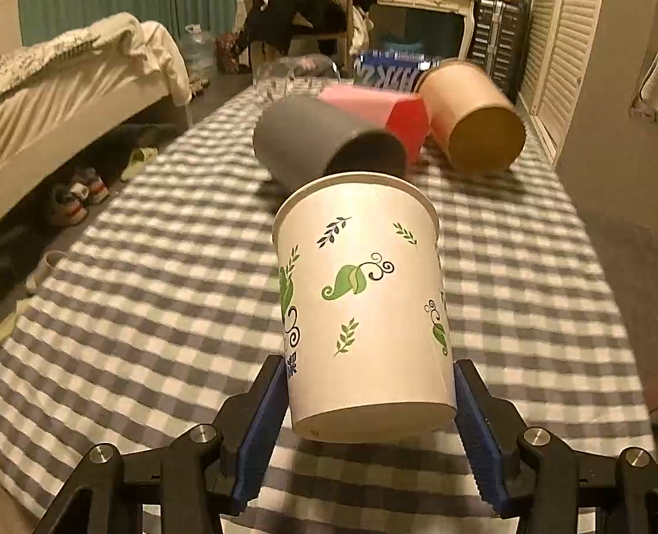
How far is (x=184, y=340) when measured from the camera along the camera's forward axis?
17.7 cm

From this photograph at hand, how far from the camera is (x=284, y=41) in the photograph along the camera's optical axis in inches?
59.96

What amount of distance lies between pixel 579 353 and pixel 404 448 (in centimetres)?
11.2

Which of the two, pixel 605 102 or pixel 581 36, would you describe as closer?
pixel 605 102

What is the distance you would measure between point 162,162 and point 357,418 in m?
0.32

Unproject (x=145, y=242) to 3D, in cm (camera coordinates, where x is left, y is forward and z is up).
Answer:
(13.0, 23.3, 1.8)

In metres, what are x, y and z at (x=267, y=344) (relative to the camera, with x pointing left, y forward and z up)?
(0.031, 0.176, -0.038)

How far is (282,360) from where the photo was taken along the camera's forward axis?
0.363 ft

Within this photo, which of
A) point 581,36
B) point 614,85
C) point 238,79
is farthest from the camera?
point 238,79

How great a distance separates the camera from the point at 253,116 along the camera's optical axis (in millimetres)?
385

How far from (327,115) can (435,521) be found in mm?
224

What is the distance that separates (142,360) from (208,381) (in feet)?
0.13

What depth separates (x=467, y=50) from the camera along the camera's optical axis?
5.977ft

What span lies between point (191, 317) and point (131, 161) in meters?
1.53

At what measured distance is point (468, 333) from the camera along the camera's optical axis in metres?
0.18

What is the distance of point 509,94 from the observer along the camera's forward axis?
196.9cm

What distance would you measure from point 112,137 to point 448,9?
202.0 cm

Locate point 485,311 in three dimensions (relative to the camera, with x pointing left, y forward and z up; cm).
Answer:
(-8.6, 18.5, -2.4)

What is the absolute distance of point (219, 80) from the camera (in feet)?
7.73

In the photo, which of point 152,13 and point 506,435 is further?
point 152,13

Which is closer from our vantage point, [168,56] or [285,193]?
[285,193]

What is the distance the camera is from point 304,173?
0.21m

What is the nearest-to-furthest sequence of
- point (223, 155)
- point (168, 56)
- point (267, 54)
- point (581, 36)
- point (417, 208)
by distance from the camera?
1. point (417, 208)
2. point (223, 155)
3. point (581, 36)
4. point (168, 56)
5. point (267, 54)
